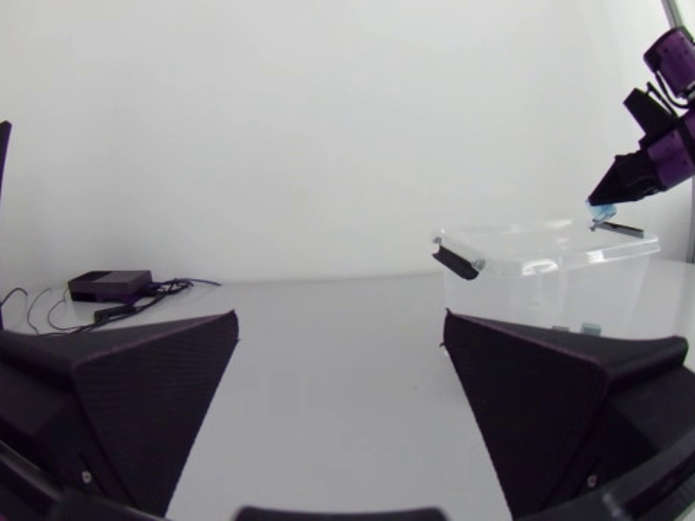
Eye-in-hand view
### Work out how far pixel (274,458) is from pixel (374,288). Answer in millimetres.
499 millimetres

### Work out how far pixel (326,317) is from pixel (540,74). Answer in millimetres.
845 millimetres

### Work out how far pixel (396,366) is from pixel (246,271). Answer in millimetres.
511 millimetres

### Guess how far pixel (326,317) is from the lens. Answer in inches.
23.8 inches

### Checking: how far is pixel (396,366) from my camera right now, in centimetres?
42.8 centimetres

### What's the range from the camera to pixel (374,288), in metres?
0.738 metres

